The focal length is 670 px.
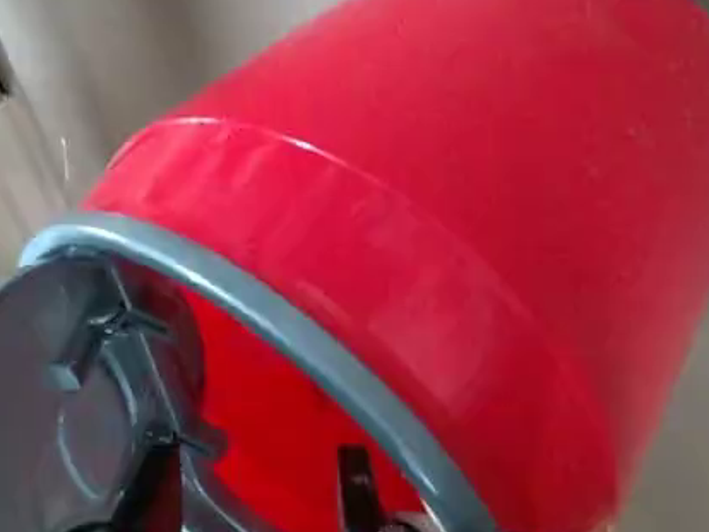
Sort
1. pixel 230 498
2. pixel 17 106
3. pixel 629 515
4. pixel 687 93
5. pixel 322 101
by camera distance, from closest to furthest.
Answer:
1. pixel 322 101
2. pixel 687 93
3. pixel 230 498
4. pixel 629 515
5. pixel 17 106

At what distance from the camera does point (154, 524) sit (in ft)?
0.402

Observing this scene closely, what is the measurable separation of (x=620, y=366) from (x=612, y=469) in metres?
0.023

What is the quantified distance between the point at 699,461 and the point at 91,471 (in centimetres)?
32.6

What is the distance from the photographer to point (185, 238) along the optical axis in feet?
0.433

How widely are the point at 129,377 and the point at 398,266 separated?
9.1 cm

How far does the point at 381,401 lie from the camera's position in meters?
0.124

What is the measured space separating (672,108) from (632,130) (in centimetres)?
2.3

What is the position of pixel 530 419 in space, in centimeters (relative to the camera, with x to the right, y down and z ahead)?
(3.5, 3.1, 13.8)

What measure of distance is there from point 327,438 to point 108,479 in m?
0.090

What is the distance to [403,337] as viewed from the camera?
0.128 meters

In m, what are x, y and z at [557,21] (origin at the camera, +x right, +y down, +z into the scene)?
(0.057, -0.069, 0.188)

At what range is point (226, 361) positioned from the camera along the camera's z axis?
23.4 centimetres

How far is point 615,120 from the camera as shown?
0.177 meters

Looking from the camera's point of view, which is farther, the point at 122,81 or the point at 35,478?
the point at 122,81

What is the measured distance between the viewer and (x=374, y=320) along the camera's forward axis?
5.04 inches

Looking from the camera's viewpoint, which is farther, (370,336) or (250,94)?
(250,94)

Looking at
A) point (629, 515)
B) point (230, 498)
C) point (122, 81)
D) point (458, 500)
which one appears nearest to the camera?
point (458, 500)

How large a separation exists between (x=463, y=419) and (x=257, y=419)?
0.129 meters

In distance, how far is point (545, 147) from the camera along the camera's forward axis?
0.161 metres

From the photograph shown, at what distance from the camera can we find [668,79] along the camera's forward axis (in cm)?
19.5

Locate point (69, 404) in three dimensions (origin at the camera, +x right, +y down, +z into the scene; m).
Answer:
(-0.074, 0.036, 0.166)

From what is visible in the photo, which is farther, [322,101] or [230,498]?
[230,498]
